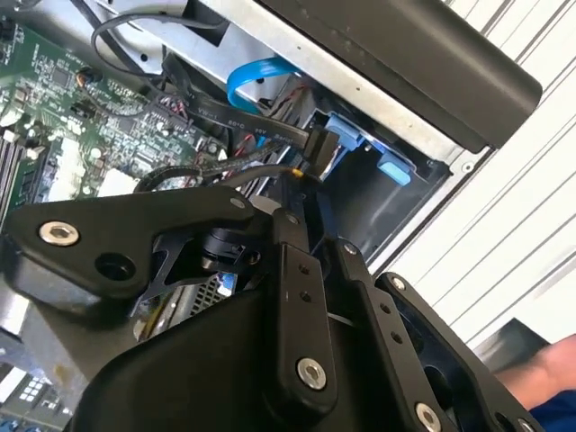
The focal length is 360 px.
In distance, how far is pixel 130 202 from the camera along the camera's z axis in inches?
3.47

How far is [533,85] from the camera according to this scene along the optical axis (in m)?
0.15

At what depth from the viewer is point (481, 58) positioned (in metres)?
0.14

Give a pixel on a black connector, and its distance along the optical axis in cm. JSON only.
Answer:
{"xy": [316, 150], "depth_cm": 13.0}

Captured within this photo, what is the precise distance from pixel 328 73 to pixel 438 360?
10.8cm

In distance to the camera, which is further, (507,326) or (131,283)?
(507,326)

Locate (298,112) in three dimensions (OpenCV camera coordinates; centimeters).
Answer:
(0.6, -5.6, 19.5)

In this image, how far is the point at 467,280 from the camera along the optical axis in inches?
15.80

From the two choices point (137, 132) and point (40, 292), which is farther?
point (137, 132)

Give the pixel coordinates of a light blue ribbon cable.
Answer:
(256, 76)

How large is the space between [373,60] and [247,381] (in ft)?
0.40

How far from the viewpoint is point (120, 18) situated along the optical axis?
0.19 meters

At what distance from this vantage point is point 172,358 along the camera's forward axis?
0.207ft

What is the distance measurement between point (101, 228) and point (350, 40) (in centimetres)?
11.1

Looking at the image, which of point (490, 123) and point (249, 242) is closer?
point (249, 242)

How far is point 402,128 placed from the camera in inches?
5.91

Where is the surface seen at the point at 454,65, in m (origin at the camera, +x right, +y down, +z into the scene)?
(0.066, -0.059, 0.139)

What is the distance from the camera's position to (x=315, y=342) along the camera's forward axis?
0.239 ft

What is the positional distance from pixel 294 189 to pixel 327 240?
0.03 m
